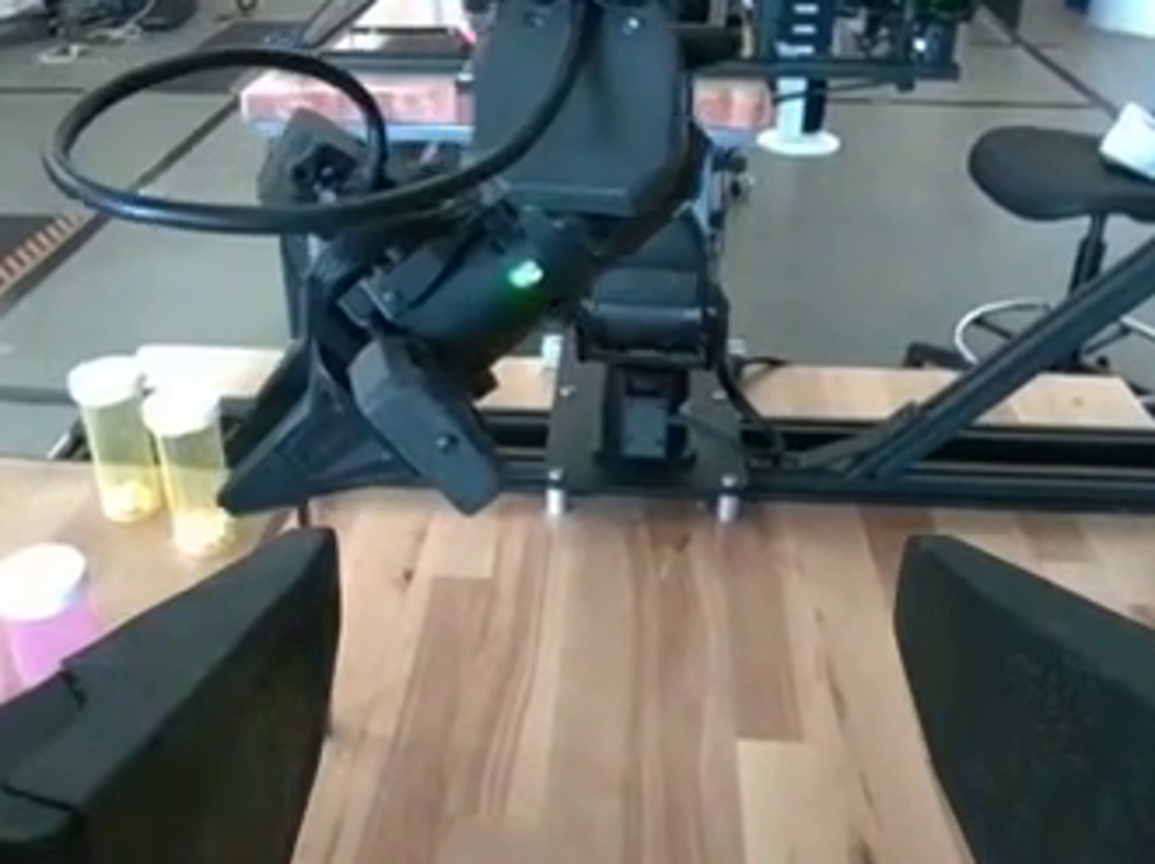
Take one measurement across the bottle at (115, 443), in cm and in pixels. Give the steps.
Real size ≈ 6.6 cm
Endpoints: (100, 357), (129, 519)
Size in pixels = √((129 - 100)² + (519 - 357)²) = 165 px
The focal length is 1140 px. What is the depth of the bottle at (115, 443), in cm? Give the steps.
Distance = focal length · real size / size in pixels = 1140 · 6.6 / 165 = 45.6 cm
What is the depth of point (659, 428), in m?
0.70
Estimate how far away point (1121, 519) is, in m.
0.69
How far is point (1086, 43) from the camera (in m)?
5.12
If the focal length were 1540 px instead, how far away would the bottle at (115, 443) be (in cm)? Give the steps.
Distance = focal length · real size / size in pixels = 1540 · 6.6 / 165 = 61.6 cm
